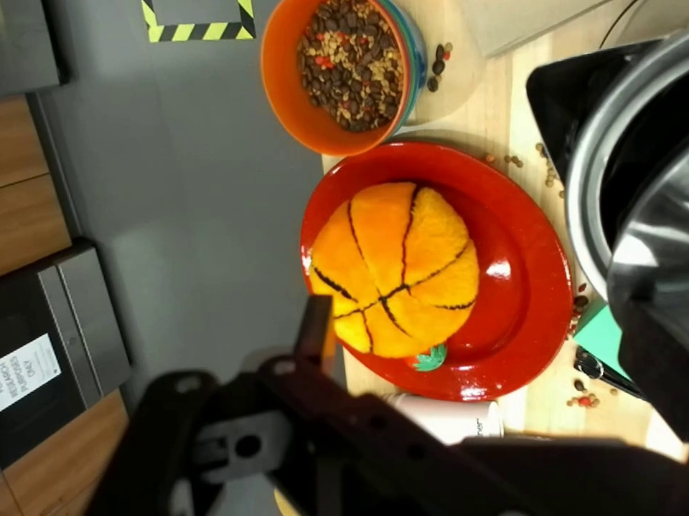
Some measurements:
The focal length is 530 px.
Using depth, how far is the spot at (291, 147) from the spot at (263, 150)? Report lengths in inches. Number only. 4.9
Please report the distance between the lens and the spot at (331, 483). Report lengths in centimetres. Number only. 9.6
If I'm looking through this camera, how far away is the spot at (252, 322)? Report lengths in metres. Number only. 2.275
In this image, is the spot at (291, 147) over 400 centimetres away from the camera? no
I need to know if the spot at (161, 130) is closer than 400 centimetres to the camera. yes
